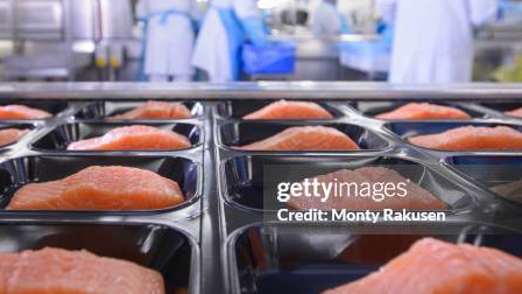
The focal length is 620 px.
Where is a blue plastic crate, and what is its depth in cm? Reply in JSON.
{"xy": [269, 58], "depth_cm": 444.0}
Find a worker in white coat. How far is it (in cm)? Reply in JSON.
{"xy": [441, 6], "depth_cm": 380.5}
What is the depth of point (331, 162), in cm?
179.5
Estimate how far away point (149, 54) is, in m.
5.133
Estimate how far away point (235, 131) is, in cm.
208.9
